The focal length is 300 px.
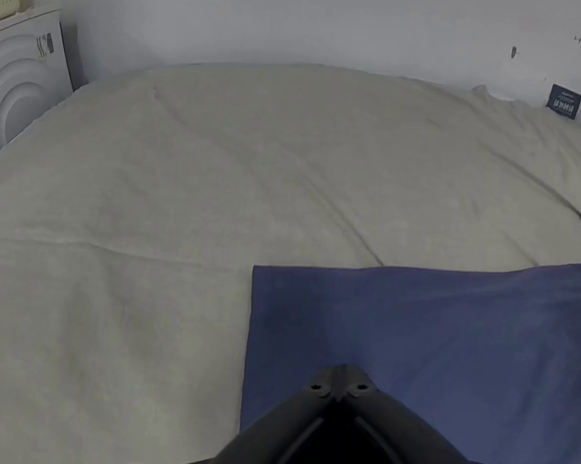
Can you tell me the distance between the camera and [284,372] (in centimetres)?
18.8

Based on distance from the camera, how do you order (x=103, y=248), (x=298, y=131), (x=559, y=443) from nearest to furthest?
(x=559, y=443), (x=103, y=248), (x=298, y=131)

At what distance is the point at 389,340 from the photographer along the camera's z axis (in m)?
0.20

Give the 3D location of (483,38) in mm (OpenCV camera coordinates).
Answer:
(601, -648, 692)

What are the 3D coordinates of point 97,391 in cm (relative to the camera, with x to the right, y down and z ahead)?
(-14.8, 11.5, 17.3)

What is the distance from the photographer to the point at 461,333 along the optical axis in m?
0.20

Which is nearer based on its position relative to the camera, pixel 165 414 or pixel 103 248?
pixel 165 414

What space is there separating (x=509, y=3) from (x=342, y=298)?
3.558 ft

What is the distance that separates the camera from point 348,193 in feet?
1.06

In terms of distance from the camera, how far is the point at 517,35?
0.65 metres

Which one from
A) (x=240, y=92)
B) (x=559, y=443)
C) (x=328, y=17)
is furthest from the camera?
(x=328, y=17)

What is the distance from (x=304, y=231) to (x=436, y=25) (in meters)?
0.89

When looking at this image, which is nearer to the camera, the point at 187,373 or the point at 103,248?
the point at 187,373

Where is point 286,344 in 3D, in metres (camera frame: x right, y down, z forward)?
(-0.004, 0.080, 0.202)

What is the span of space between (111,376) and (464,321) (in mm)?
279

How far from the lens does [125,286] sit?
9.40 inches

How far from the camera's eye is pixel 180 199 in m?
0.32

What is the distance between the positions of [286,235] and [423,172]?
8.22 inches

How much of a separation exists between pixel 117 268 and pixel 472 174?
0.45m

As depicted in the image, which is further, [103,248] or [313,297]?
[103,248]

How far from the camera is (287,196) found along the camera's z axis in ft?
1.04

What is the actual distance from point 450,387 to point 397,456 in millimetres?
160

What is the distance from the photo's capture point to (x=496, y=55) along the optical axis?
0.72 meters
